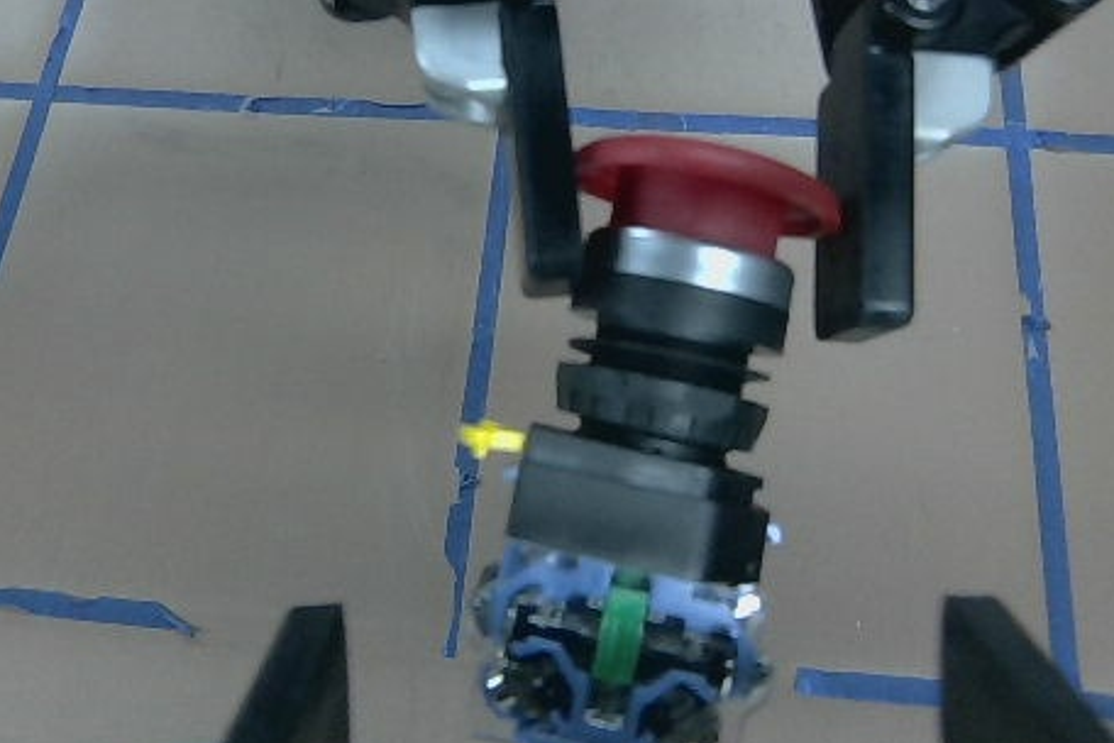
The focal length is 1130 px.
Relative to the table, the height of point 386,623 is zero millimetres.
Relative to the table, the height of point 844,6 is three hundred thirty-four millimetres.
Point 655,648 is three hundred seventeen millimetres above the table.
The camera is four hundred seventy-five millimetres above the table.
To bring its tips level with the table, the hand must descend three hundred six millimetres.
